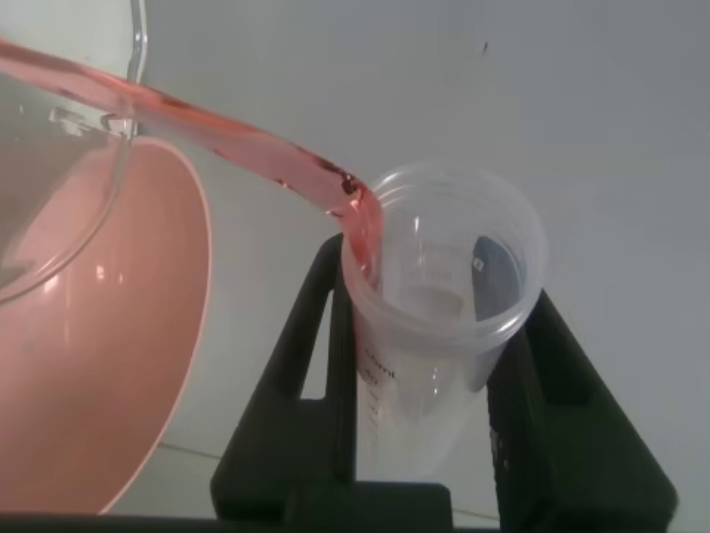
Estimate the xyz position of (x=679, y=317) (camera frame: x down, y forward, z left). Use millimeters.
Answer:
(32, 293, -206)

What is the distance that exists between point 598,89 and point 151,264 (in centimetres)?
25.5

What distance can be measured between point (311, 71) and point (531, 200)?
0.486 ft

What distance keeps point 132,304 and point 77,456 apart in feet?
0.244

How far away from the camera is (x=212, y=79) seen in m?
0.283

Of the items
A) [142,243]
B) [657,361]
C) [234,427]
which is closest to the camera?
[142,243]

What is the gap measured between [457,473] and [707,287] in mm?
209

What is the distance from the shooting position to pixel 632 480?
63mm

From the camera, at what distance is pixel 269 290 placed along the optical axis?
1.060 feet

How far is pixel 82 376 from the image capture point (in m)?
0.223

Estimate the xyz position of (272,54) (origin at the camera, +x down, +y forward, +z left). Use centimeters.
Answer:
(-12.0, 27.4, 4.6)

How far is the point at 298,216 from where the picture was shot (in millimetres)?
303

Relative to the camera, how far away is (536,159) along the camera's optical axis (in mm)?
274

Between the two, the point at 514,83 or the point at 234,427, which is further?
the point at 234,427

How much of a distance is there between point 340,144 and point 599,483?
0.248m

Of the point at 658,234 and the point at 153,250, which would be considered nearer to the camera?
the point at 153,250

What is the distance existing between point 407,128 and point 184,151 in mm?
137

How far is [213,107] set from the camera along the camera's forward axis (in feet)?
0.943

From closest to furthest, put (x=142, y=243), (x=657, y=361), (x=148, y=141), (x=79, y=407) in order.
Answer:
(x=148, y=141)
(x=79, y=407)
(x=142, y=243)
(x=657, y=361)

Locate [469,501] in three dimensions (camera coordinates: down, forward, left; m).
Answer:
(0.177, 0.356, -0.087)

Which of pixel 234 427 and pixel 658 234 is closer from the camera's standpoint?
pixel 658 234

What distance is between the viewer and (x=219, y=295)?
32.8 centimetres

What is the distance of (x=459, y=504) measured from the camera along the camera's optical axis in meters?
0.358
